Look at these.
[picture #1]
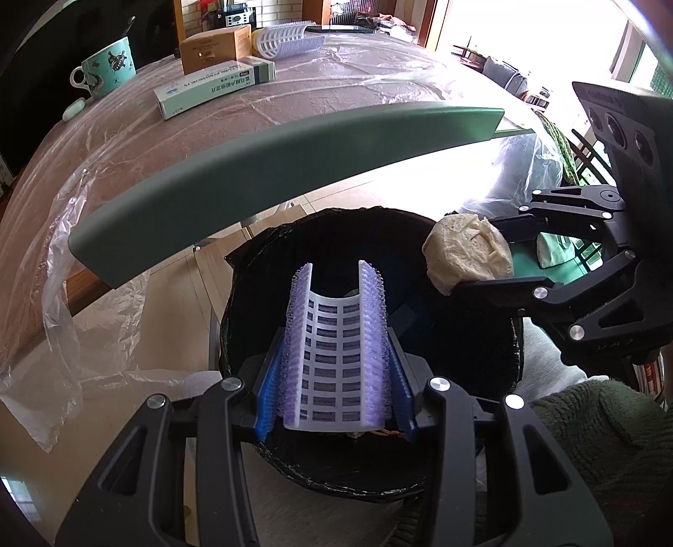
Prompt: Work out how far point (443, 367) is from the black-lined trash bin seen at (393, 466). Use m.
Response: 0.136 m.

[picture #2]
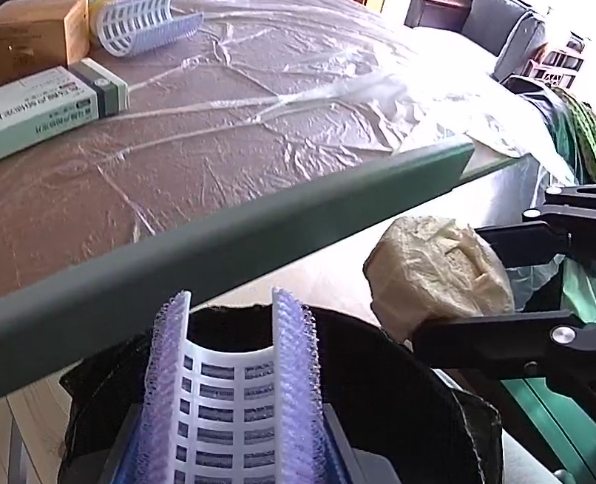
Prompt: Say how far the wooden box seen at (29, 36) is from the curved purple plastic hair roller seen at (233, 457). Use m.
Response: 0.251 m.

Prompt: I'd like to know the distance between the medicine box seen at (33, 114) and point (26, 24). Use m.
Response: 0.072 m.

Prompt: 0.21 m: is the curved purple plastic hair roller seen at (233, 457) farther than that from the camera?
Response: No.

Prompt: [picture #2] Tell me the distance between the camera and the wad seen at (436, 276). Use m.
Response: 0.143 m.

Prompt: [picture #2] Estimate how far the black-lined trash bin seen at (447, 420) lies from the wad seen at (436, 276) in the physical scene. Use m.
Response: 0.158 m.

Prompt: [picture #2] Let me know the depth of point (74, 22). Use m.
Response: 0.229 m.

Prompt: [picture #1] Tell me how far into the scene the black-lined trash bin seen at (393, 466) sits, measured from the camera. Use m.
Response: 0.158 m.

